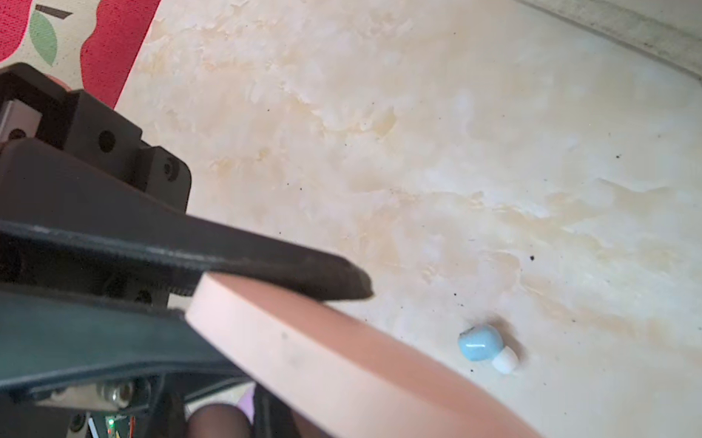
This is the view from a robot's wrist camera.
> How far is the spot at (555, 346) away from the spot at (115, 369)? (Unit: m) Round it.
Best guess: 0.25m.
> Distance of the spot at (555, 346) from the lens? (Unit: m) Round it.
About 0.29m from the camera.
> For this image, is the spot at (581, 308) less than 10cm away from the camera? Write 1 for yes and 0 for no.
0
